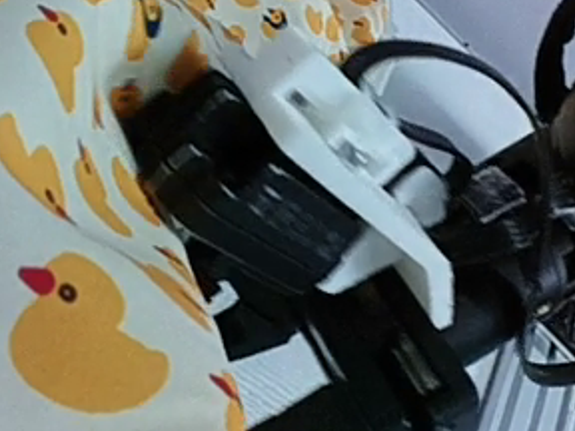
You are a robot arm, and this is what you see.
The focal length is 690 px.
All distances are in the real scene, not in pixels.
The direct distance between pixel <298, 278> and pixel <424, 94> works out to 18.0 inches.
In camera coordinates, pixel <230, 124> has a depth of 5.1 inches.
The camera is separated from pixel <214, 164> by 5.0 inches.
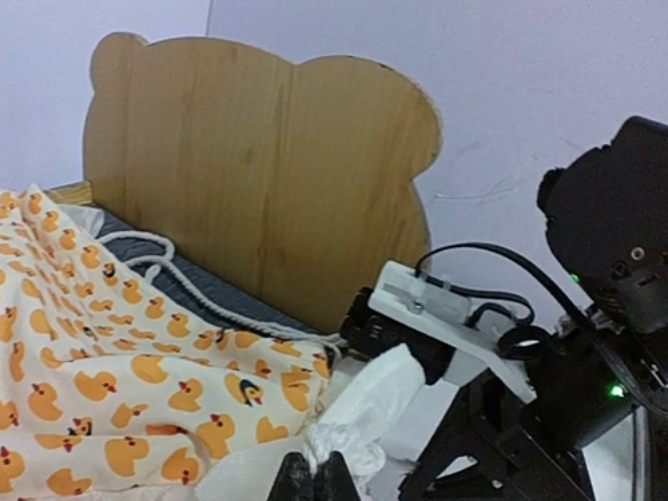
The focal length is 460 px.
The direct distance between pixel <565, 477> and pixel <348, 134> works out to 8.4 inches.
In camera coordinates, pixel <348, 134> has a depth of 10.3 inches.
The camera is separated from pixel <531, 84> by 18.7 inches.
